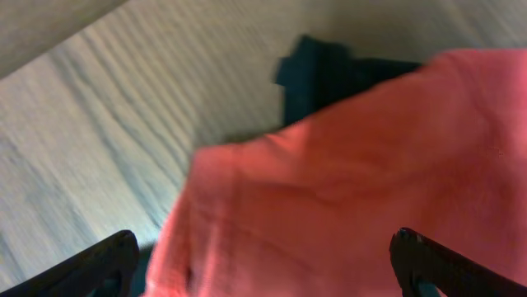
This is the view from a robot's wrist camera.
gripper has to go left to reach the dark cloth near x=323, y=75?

No.

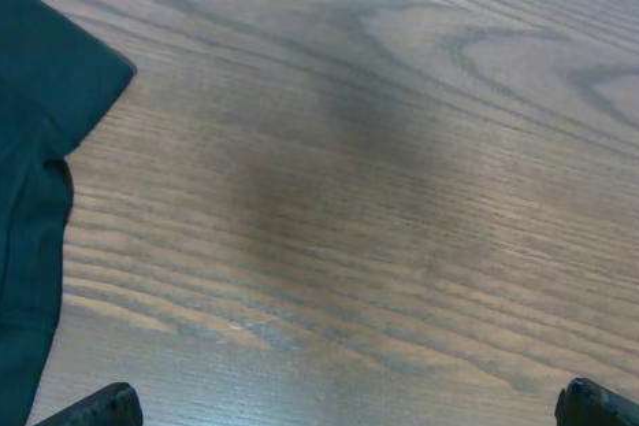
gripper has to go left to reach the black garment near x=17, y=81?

Yes.

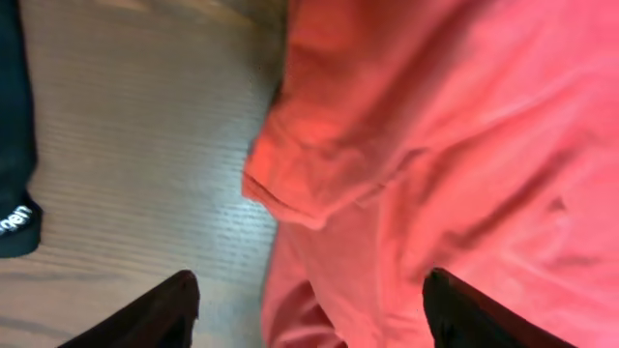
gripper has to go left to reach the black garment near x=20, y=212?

Yes.

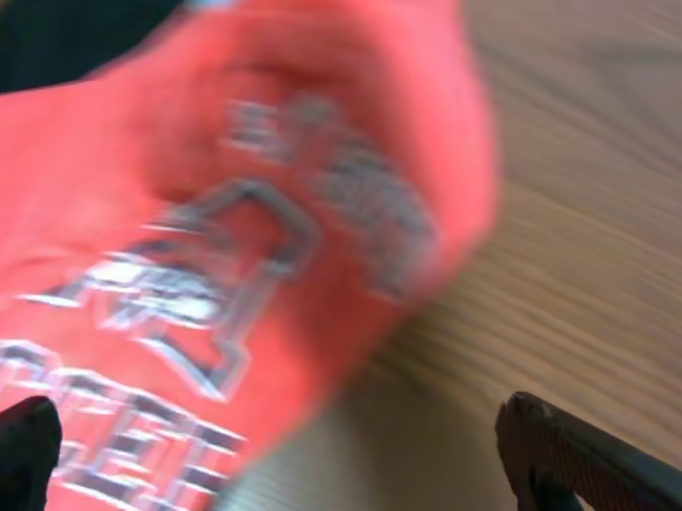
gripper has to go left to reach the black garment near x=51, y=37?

Yes.

